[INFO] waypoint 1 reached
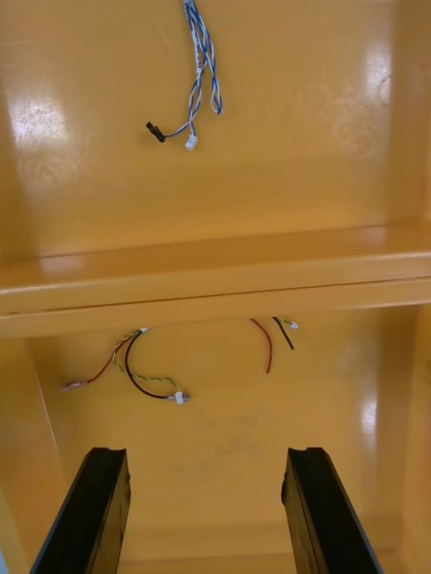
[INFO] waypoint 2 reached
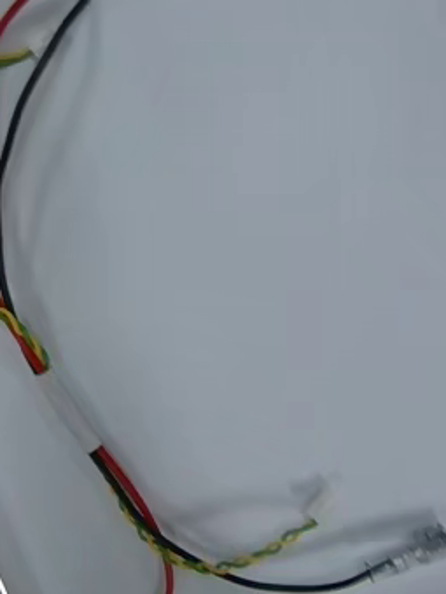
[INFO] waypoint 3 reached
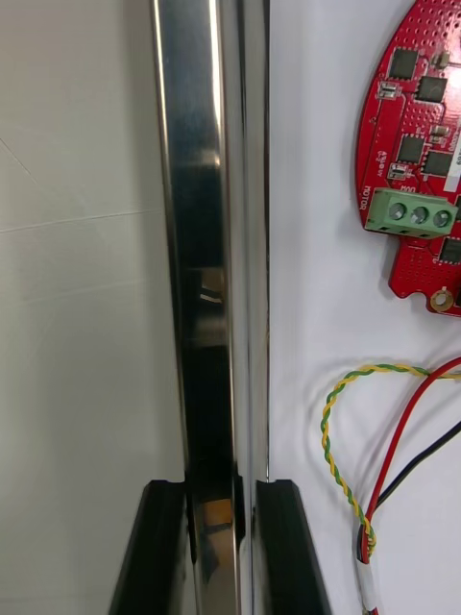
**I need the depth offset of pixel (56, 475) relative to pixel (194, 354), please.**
0.039 m

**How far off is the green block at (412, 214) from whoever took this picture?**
0.085 m

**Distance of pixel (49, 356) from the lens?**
0.110 m

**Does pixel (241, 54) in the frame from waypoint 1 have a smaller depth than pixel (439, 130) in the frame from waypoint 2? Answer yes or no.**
No

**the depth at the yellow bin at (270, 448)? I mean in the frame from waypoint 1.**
0.301 m

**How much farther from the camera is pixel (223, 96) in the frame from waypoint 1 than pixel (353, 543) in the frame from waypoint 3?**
0.090 m

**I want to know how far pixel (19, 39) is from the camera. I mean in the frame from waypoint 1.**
0.216 m

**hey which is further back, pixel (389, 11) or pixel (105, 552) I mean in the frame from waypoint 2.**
Pixel (105, 552)

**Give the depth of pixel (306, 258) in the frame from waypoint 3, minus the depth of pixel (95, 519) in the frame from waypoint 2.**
-0.076 m

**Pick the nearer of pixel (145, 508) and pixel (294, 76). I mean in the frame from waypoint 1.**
Pixel (294, 76)

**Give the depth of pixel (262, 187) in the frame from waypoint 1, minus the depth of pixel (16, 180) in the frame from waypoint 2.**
0.086 m

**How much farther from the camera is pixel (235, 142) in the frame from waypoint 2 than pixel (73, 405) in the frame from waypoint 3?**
0.043 m

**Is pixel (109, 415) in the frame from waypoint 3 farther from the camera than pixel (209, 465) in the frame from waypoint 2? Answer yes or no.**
No

